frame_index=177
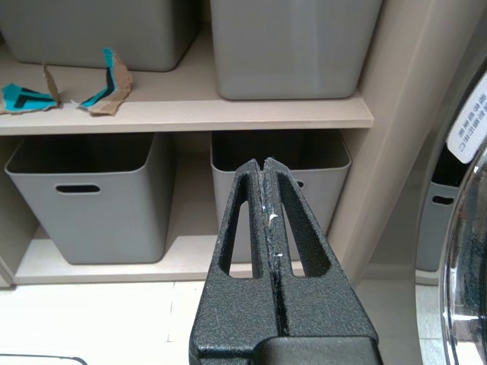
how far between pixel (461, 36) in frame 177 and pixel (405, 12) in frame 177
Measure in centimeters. A straight line from pixel (461, 36) in frame 177 to pixel (405, 12) in frame 177 would be 8.2 cm long.
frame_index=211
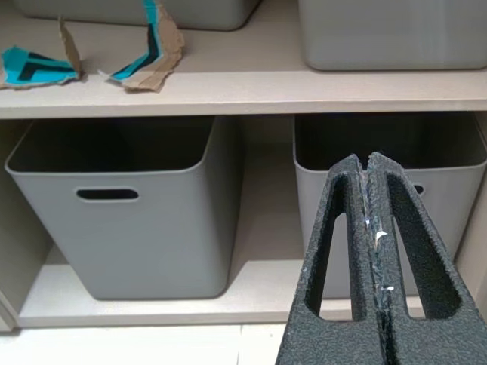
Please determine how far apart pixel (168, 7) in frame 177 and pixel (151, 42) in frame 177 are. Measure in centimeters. The actual distance between pixel (168, 7) in frame 177 and pixel (151, 42) in frame 177 is close to 6.6 cm.
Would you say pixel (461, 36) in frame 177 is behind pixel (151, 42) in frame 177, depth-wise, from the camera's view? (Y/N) N.
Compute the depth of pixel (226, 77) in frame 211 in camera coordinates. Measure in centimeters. The depth at pixel (226, 77) in frame 211 is 58.6 cm.
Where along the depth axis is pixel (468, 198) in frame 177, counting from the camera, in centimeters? Pixel (468, 198) in frame 177 appears at a camera distance of 33.5 cm.
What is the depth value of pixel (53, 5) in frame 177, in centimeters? From the lens, pixel (53, 5) in frame 177 is about 57.4 cm away.
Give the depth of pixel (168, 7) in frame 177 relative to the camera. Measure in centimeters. The distance between the camera and pixel (168, 7) in frame 177 comes out to 57.8 cm.
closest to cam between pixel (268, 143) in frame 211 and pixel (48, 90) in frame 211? Weighing pixel (268, 143) in frame 211 against pixel (48, 90) in frame 211 for camera distance, the nearer is pixel (48, 90) in frame 211.
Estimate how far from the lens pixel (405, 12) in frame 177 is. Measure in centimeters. Pixel (405, 12) in frame 177 has a depth from the camera of 44.9 cm.
